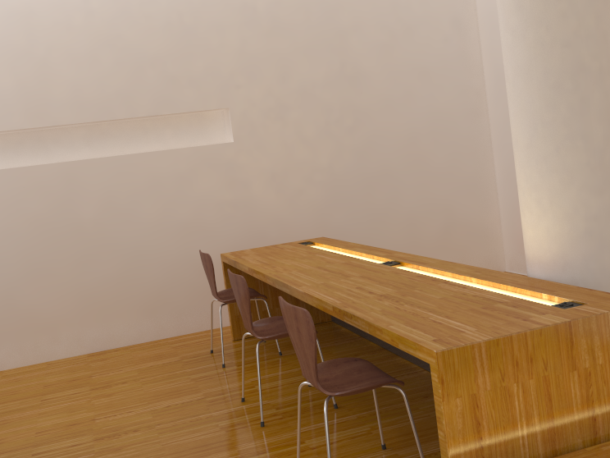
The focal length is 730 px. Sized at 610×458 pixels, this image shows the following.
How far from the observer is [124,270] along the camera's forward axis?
533cm

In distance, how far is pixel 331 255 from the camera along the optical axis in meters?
4.22

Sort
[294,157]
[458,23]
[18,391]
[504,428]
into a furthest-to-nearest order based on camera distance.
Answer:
1. [458,23]
2. [294,157]
3. [18,391]
4. [504,428]

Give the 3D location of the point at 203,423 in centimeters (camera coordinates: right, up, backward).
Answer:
(-48, -92, -351)

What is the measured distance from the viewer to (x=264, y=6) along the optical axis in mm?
5534

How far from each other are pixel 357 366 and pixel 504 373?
31.4 inches

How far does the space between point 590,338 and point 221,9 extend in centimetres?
409

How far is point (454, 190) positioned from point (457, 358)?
4.20 meters

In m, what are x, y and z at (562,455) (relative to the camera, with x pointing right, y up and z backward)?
(0.75, -0.66, -2.13)

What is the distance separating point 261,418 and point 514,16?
2043 mm

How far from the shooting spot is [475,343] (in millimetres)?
2061

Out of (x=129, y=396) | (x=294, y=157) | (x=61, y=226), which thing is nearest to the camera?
(x=129, y=396)

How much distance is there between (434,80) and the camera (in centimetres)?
599

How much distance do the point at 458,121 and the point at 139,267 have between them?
2.86 m

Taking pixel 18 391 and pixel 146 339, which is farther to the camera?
pixel 146 339

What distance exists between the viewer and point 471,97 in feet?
20.0

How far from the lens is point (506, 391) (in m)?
2.10

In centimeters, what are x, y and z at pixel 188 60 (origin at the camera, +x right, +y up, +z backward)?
(-86, 126, -539)

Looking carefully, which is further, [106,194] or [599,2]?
[106,194]

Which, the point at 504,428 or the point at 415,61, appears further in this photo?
the point at 415,61

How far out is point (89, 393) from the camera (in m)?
4.27

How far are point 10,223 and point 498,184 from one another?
3879mm

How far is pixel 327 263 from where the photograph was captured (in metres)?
3.95
